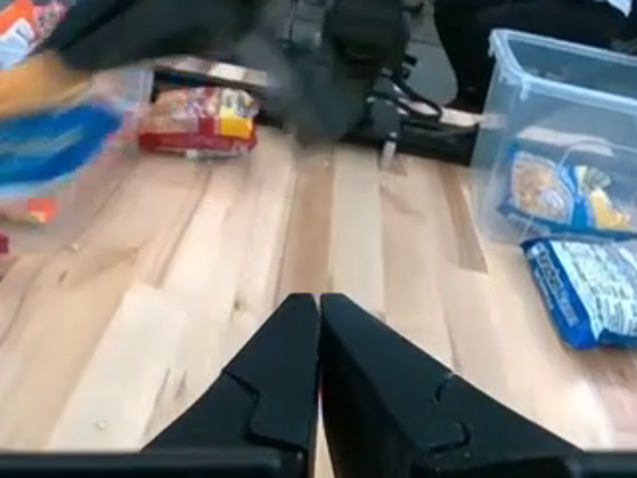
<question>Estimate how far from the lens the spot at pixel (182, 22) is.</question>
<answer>0.243 meters</answer>
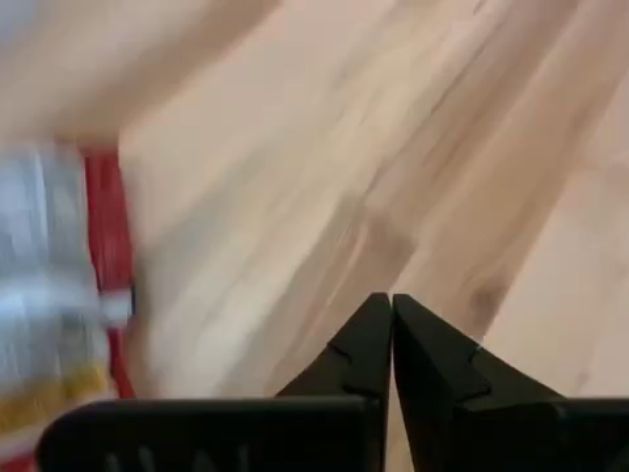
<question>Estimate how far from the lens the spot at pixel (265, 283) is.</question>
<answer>0.176 meters</answer>
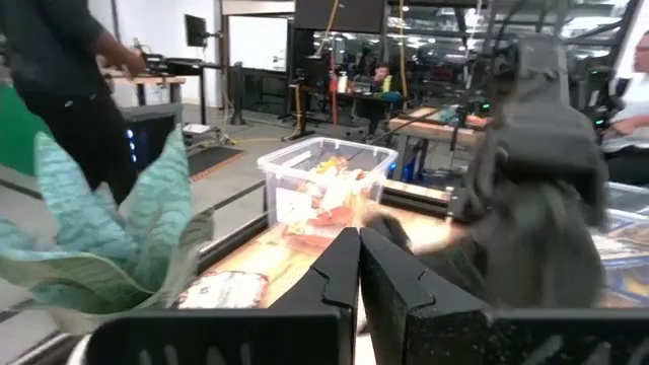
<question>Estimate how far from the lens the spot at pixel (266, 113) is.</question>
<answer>5.448 meters</answer>
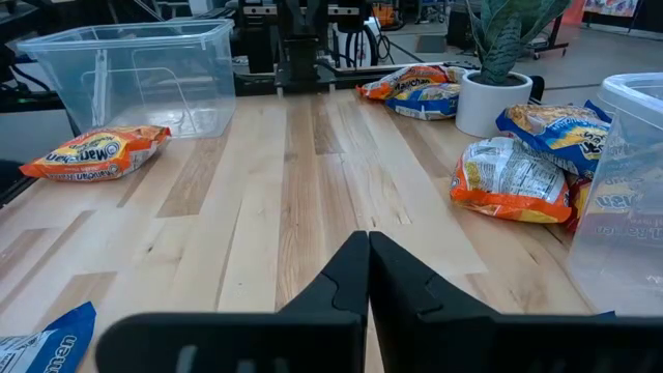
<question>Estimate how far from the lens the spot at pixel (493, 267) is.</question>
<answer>0.284 meters</answer>
